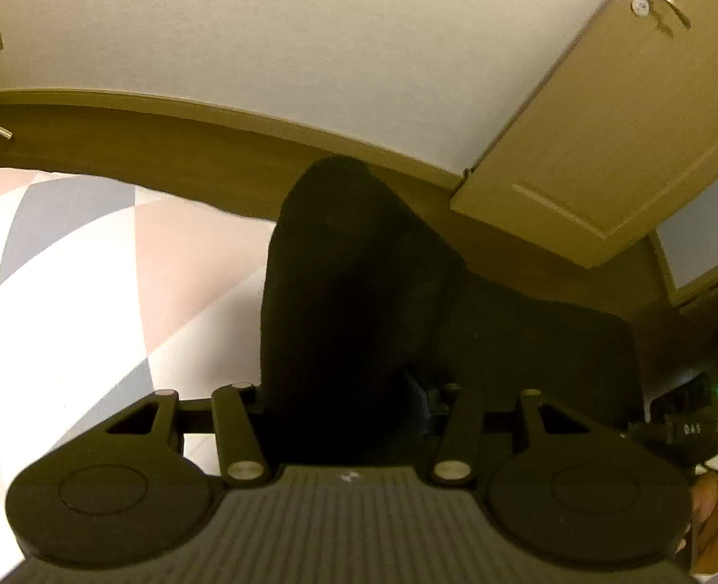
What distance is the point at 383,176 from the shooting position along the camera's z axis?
1104 mm

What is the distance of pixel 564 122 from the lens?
2.546ft

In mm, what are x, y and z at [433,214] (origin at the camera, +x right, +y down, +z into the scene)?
(239, -245, 1105)

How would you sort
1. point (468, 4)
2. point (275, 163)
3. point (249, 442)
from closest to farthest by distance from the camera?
point (249, 442) < point (468, 4) < point (275, 163)

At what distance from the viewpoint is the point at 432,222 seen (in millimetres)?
1093

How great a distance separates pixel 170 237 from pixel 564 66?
2.984 ft

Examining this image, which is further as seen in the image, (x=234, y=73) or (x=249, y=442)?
(x=234, y=73)

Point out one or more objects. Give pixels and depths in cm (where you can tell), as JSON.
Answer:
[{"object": "black garment", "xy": [356, 275]}, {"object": "patterned bedspread", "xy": [97, 275], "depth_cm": 20.9}]

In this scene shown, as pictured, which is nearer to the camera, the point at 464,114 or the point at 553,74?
the point at 553,74

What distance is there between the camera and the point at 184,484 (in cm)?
5.4

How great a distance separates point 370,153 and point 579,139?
658 mm

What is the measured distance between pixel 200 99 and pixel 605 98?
1181 mm

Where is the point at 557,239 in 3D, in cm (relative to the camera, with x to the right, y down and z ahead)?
(75.9, -19.7, 120.3)

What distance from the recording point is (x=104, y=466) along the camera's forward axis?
0.173 feet

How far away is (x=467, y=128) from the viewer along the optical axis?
98.1 centimetres

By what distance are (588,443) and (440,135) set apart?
1112 mm

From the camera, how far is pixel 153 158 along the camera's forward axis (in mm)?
897

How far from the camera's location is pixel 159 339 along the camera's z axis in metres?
0.209
